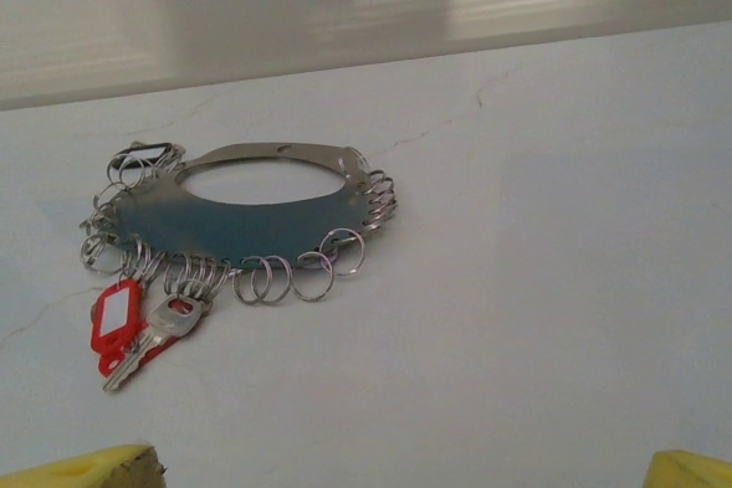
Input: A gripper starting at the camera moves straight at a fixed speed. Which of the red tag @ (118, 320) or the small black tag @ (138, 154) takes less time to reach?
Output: The red tag.
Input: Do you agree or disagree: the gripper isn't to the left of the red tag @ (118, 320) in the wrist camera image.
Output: Agree.
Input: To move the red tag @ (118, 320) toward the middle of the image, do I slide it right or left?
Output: Right.
